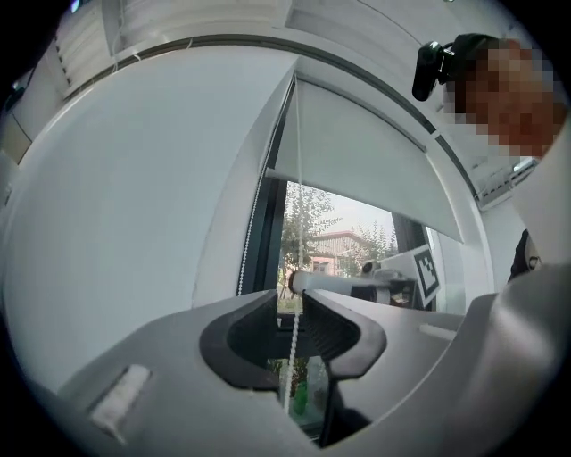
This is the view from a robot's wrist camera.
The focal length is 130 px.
Now find how far point 375,142 is from point 284,149. Report lengths in centimetres. Answer in JSON.
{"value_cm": 48.9}
Given point 269,278 and point 302,287, return the one farther from the camera. Answer in JSON.
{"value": "point 269,278"}
What distance is point 284,149 from the camera at, in centimetres? Answer in JSON.
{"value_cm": 36.3}
